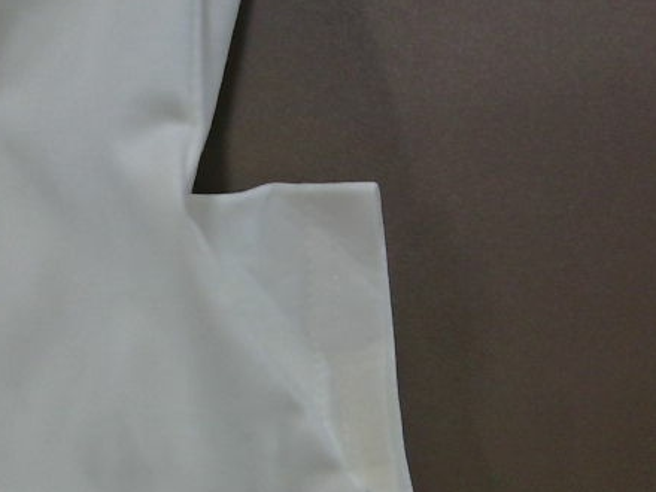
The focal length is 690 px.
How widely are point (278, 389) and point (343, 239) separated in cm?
4.2

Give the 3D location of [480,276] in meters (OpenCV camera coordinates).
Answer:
(0.039, 0.008, 0.175)

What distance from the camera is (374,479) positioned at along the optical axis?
0.176 meters

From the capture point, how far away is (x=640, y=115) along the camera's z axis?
0.171m

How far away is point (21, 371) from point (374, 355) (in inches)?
3.80

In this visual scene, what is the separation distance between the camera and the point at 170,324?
181 mm

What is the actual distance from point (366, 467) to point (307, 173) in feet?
0.254

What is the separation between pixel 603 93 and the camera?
6.77 inches

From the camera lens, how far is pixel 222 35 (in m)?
0.179

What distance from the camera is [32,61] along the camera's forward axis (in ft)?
0.611

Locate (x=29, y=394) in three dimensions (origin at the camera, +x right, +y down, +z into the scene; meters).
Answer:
(-0.082, 0.041, 0.187)

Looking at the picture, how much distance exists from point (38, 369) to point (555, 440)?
13.8 centimetres

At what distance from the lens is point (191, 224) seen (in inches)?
7.05

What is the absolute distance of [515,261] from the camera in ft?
0.571

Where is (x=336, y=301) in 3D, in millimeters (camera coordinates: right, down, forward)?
(2, 14, 178)

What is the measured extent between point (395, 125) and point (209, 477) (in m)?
0.104

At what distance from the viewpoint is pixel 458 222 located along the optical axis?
0.576 ft

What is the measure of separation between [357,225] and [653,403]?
8.5cm
